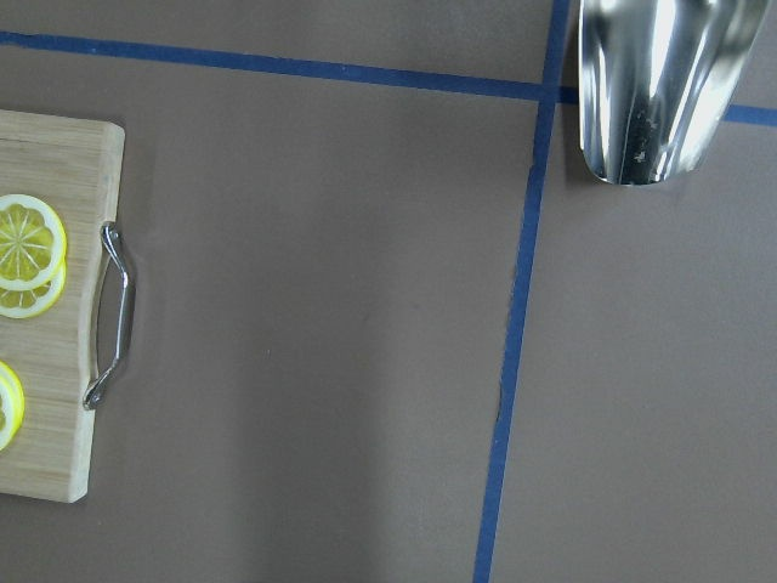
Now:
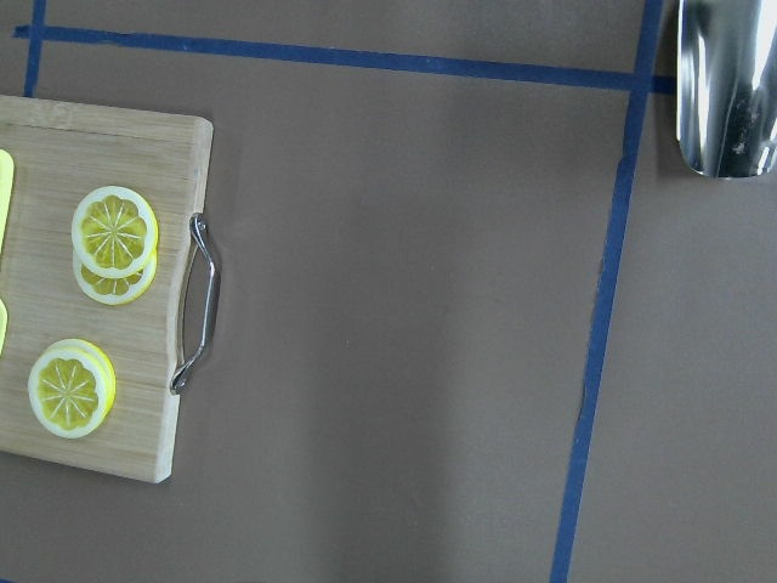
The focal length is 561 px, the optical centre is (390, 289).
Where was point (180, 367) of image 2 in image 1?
[93, 381]
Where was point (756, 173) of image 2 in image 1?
[655, 179]
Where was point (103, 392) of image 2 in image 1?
[11, 410]
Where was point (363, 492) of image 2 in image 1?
[287, 502]
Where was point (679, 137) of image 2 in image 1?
[582, 145]
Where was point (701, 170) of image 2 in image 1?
[604, 177]
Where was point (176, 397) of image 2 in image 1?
[91, 413]
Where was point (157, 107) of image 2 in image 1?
[64, 112]
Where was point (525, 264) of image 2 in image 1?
[442, 269]
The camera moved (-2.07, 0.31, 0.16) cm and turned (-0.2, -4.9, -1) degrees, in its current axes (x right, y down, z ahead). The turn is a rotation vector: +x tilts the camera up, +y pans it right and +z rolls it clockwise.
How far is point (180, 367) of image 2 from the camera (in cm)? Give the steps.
Match in image 1: (93, 381)
Lens distortion: small
Without the rotation = (93, 381) rotated by (0.2, 4.9, 1) degrees = (151, 371)
Disparity in x = 151 - 180 = -29 px
Pixels from centre = 151 - 390 = -239 px
Depth = (focal length × move right - pixels from centre × move ahead) / disparity = (561 × (-2.07) - (-239) × 0.16) / (-29) = (-1161.27 - (-38.24)) / (-29) = -1123.03 / (-29) = 38.7 cm
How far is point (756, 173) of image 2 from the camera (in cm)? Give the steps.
Match in image 1: (655, 179)
Lens distortion: small
Without the rotation = (655, 179) rotated by (0.2, 4.9, 1) degrees = (719, 177)
Disparity in x = 719 - 756 = -37 px
Pixels from centre = 719 - 390 = 329 px
Depth = (focal length × move right - pixels from centre × move ahead) / disparity = (561 × (-2.07) - 329 × 0.16) / (-37) = (-1161.27 - 52.64) / (-37) = -1213.91 / (-37) = 32.8 cm
